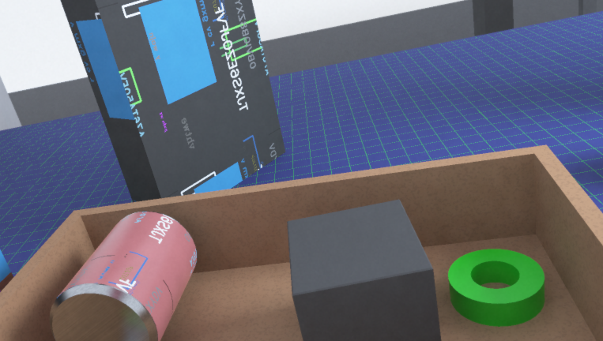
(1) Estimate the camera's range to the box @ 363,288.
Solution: Approx. 32.1 cm.
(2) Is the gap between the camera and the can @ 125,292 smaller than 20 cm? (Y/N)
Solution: N.
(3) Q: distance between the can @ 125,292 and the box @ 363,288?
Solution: Approx. 15.3 cm.
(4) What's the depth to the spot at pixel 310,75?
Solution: Approx. 104.5 cm.
